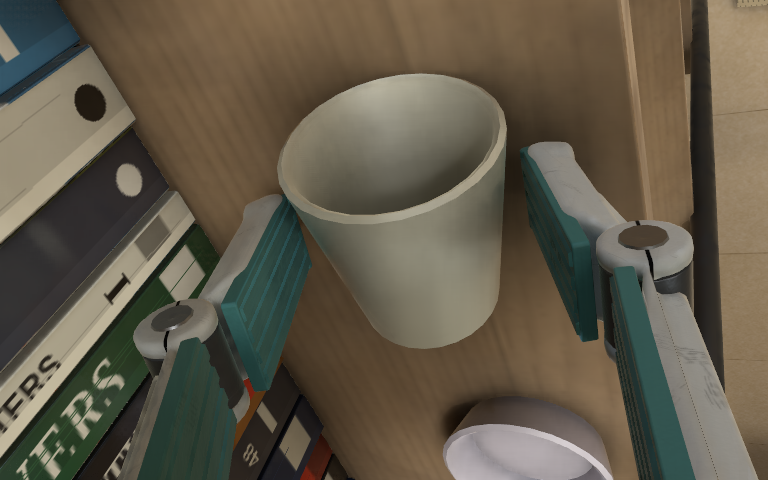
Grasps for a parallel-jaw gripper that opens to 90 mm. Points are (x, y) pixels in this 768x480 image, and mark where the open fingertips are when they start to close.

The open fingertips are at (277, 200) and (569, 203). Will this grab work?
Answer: Yes

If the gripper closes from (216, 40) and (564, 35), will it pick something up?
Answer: No

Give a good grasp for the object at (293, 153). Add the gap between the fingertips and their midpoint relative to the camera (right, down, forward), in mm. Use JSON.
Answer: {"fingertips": [[281, 217], [567, 237]], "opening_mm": 86, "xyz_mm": [8, -4, 187]}

